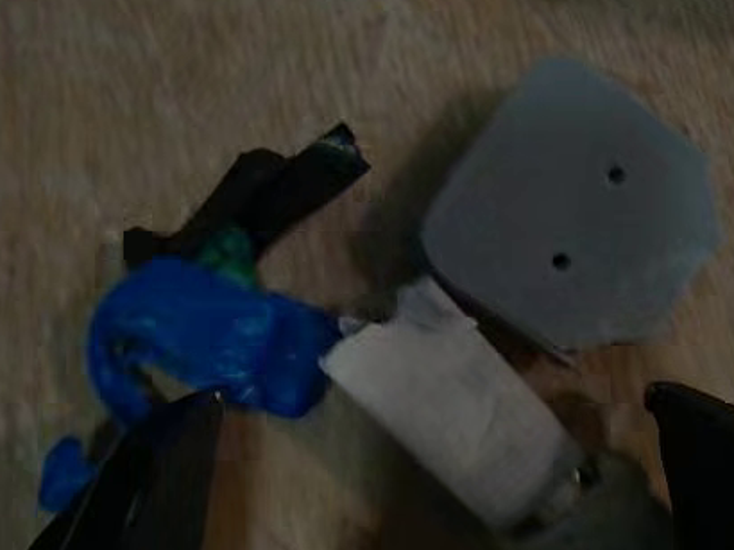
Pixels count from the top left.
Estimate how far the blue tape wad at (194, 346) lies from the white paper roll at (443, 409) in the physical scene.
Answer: approx. 3.9 cm
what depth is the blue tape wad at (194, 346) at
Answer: approx. 11.3 cm
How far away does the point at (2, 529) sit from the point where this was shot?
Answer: approx. 11.6 cm
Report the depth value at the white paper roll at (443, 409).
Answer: approx. 10.4 cm
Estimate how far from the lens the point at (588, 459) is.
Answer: approx. 10.7 cm
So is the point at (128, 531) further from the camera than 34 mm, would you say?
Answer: yes
